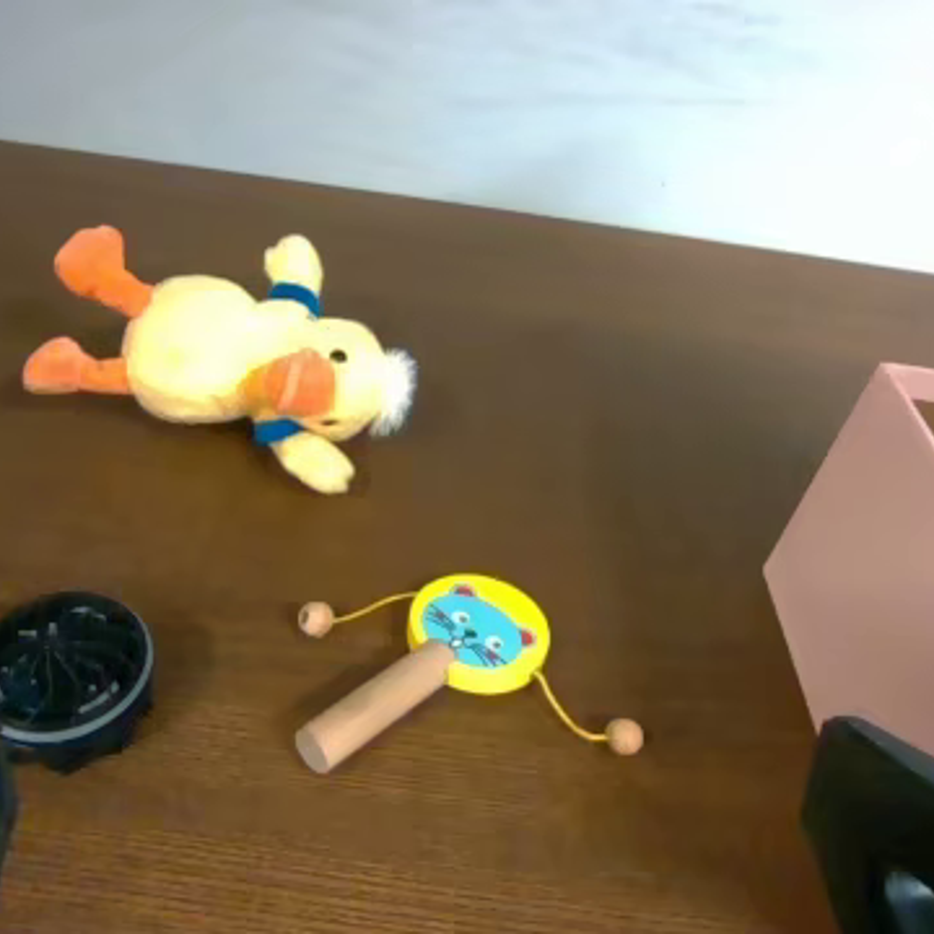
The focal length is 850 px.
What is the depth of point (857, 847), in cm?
8.6
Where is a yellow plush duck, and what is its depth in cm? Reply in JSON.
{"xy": [232, 359], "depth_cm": 33.7}
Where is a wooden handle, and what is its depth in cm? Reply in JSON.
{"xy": [356, 717], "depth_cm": 25.1}
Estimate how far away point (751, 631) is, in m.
0.318
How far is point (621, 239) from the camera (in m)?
0.585
